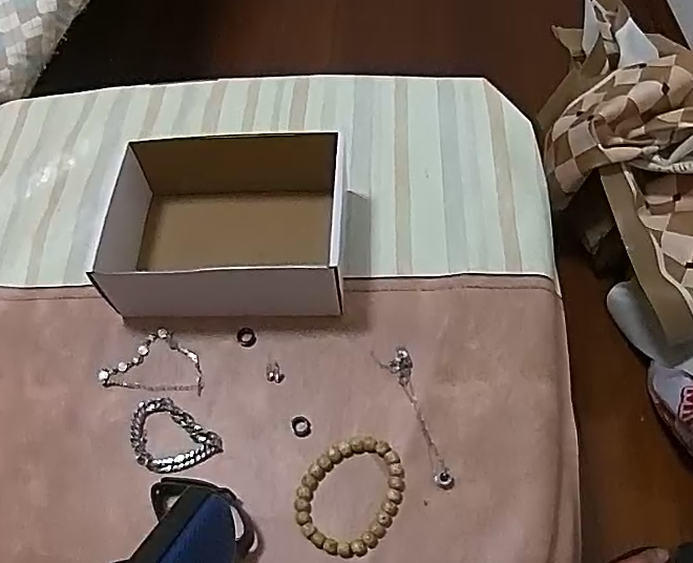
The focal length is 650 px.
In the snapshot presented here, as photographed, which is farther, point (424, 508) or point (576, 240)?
point (576, 240)

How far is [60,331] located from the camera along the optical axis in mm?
479

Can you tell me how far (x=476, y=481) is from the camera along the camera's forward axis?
40.4cm

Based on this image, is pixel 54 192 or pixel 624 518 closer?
pixel 54 192

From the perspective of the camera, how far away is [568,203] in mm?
847

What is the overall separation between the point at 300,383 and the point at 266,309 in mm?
60

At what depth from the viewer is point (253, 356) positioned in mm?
459

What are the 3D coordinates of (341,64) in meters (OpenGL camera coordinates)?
(-0.023, 0.421, -1.222)

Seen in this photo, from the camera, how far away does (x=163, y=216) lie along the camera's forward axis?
522mm

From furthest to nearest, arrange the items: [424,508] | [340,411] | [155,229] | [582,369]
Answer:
[582,369], [155,229], [340,411], [424,508]

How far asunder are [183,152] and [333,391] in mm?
218

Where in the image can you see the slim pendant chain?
[422,408]

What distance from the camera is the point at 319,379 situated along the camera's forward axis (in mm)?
447

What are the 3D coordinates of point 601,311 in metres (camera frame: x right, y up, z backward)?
(0.383, -0.045, -0.924)

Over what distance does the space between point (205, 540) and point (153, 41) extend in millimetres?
1377

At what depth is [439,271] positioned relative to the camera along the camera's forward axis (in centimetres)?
48.4

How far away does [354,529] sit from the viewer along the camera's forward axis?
1.291 feet

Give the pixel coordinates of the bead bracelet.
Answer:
(351, 499)

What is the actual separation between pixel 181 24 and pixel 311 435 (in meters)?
1.162
